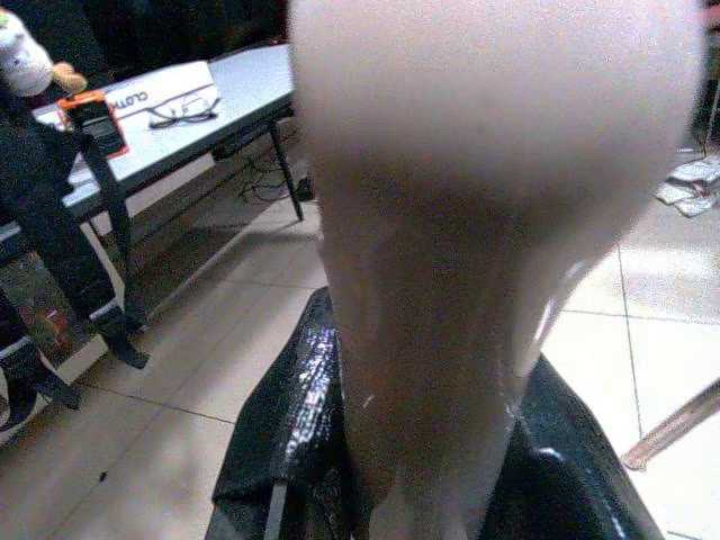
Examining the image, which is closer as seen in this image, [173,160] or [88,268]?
[88,268]

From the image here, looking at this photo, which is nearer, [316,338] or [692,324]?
[316,338]

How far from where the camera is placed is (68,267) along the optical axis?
42.5cm

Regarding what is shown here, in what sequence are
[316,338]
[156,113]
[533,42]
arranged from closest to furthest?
1. [533,42]
2. [316,338]
3. [156,113]

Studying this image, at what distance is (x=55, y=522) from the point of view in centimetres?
89.4

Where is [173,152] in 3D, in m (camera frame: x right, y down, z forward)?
(-0.249, -0.158, 0.606)

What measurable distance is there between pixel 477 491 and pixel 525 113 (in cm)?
4.6

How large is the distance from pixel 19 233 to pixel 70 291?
88 millimetres

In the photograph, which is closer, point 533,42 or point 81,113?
point 533,42

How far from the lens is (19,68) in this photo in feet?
1.625

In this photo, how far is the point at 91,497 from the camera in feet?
3.031

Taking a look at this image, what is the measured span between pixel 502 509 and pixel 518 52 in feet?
0.181

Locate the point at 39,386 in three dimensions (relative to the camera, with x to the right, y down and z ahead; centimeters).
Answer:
(-30.4, 11.0, 43.1)

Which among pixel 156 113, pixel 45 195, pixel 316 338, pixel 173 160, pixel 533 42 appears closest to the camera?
pixel 533 42

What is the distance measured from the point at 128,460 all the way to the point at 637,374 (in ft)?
3.565

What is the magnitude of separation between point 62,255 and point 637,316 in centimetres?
111.0

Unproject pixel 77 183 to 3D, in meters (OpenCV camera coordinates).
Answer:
(-0.342, -0.105, 0.547)

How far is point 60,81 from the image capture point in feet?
1.828

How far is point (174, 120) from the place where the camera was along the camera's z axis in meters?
0.766

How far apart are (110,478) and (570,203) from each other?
1.142m

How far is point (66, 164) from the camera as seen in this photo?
1.702 feet

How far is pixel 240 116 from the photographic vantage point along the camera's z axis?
0.708 metres

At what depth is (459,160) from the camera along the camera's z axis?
47 mm
